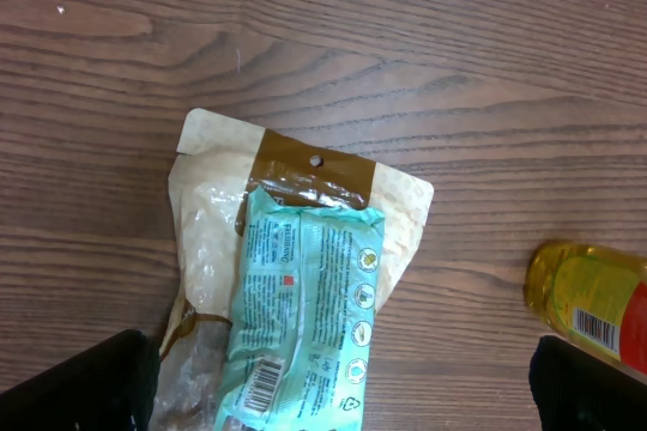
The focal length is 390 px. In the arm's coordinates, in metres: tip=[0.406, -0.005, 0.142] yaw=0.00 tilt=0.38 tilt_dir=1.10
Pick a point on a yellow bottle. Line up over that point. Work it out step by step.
Yellow bottle: at (624, 319)
Where the gripper would land: (300, 257)
Gap right in the picture ~ 0.175 m
Gap up in the picture ~ -0.034 m
Picture right, in the arm's axes = (cos(yaw), sin(yaw)) = (cos(0.00), sin(0.00)) = (1.000, 0.000)
Picture up, in the arm's axes = (-sin(yaw), cos(yaw)) = (0.000, 1.000)
Move = gap right * picture right + gap up * picture up = 0.175 * (1.000, 0.000) + (-0.034) * (0.000, 1.000) = (0.175, -0.034) m
Target = tip + move = (0.406, -0.005) + (0.175, -0.034) = (0.581, -0.039) m
Length of the move = sqrt(0.175**2 + (-0.034)**2) = 0.178 m
Already lined up (within 0.02 m)? 0.178 >= 0.02, so no
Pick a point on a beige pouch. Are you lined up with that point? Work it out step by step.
Beige pouch: at (213, 240)
Where the gripper would land: (300, 257)
Gap right in the picture ~ -0.045 m
Gap up in the picture ~ 0.007 m
Picture right, in the arm's axes = (cos(yaw), sin(yaw)) = (cos(0.00), sin(0.00)) = (1.000, 0.000)
Picture up, in the arm's axes = (-sin(yaw), cos(yaw)) = (0.000, 1.000)
Move = gap right * picture right + gap up * picture up = -0.045 * (1.000, 0.000) + 0.007 * (0.000, 1.000) = (-0.045, 0.007) m
Target = tip + move = (0.406, -0.005) + (-0.045, 0.007) = (0.361, 0.002) m
Length of the move = sqrt((-0.045)**2 + 0.007**2) = 0.046 m
Lined up (within 0.02 m)? 0.046 >= 0.02, so no
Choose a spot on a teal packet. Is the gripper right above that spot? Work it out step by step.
Teal packet: at (302, 310)
Where the gripper would land: (300, 257)
Gap right in the picture ~ 0.001 m
Gap up in the picture ~ -0.027 m
Picture right, in the arm's axes = (cos(yaw), sin(yaw)) = (cos(0.00), sin(0.00)) = (1.000, 0.000)
Picture up, in the arm's axes = (-sin(yaw), cos(yaw)) = (0.000, 1.000)
Move = gap right * picture right + gap up * picture up = 0.001 * (1.000, 0.000) + (-0.027) * (0.000, 1.000) = (0.001, -0.027) m
Target = tip + move = (0.406, -0.005) + (0.001, -0.027) = (0.407, -0.032) m
Length of the move = sqrt(0.001**2 + (-0.027)**2) = 0.027 m
Lined up (within 0.02 m)? 0.027 >= 0.02, so no
